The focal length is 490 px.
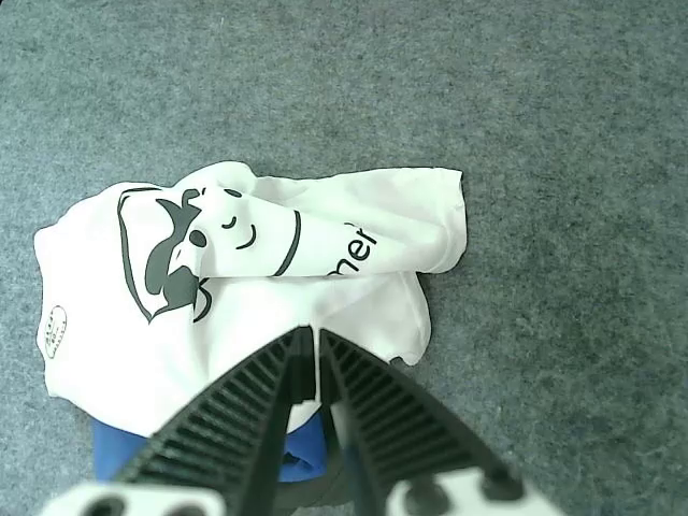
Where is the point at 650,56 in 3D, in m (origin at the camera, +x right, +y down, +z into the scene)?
(0.207, -0.129, 0.320)

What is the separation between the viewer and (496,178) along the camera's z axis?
0.316 meters

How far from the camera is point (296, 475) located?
0.243 m

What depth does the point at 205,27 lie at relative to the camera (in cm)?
36.8

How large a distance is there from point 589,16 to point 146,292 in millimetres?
334

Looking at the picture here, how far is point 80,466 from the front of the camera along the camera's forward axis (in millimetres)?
310

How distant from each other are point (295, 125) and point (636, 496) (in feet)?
1.010

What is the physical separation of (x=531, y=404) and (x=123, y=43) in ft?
1.256

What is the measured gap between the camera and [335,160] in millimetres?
331

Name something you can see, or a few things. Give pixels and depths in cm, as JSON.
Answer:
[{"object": "crumpled white shirt", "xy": [215, 280], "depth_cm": 25.6}]

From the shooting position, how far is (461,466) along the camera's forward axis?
0.081m

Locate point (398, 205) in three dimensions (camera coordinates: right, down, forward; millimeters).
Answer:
(40, -29, 305)

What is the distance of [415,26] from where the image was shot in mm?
345

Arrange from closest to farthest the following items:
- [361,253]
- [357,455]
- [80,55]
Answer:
[357,455]
[361,253]
[80,55]

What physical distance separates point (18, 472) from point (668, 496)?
394 mm

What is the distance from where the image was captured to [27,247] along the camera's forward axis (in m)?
0.348

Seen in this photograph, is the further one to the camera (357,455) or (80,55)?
(80,55)
